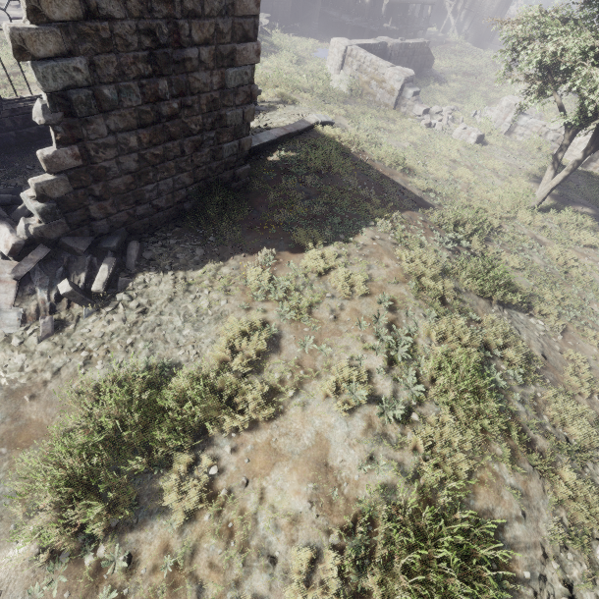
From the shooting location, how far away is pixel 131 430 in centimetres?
447

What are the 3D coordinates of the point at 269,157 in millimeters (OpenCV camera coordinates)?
(-1031, -4910, 10798)

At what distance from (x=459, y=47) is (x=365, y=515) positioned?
157 feet

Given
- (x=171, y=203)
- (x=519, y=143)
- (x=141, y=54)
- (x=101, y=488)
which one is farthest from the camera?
(x=519, y=143)

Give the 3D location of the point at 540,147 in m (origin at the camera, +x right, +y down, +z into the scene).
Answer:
(14.51, -9.13, 18.67)

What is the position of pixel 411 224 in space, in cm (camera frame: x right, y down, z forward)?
(321, -214, 891)

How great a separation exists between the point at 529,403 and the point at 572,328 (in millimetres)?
4120

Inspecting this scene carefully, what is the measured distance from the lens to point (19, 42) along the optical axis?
4097mm

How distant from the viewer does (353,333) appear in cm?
587

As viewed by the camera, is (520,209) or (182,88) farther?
(520,209)

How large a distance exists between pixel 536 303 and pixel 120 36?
10.5 metres

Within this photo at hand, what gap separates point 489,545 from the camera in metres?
3.59

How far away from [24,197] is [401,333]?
716 cm

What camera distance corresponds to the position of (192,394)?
490cm

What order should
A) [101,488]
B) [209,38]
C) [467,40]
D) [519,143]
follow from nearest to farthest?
[101,488]
[209,38]
[519,143]
[467,40]

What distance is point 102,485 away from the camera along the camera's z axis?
4.04 m

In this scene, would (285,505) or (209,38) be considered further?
(209,38)

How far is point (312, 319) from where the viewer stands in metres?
6.14

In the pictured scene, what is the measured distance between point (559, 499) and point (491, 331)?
9.56 ft

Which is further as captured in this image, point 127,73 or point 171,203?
point 171,203

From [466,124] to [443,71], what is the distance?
15167 millimetres

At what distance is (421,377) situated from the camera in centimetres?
518

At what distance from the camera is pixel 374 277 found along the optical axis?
6694 millimetres
